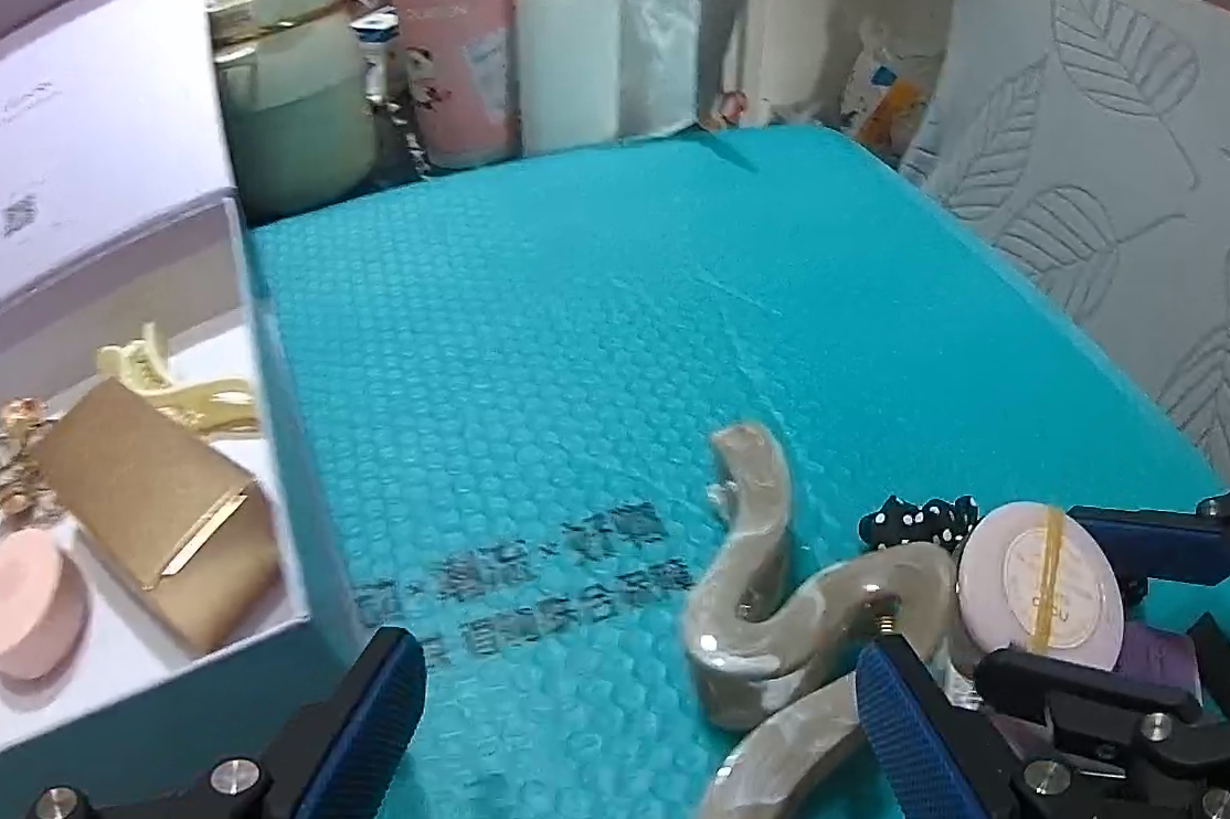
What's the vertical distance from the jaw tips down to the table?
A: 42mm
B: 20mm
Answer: A
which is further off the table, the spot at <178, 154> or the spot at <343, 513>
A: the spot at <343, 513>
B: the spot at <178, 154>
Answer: B
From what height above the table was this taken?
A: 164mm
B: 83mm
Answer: A
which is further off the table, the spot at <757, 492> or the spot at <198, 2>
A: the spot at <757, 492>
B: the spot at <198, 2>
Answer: B
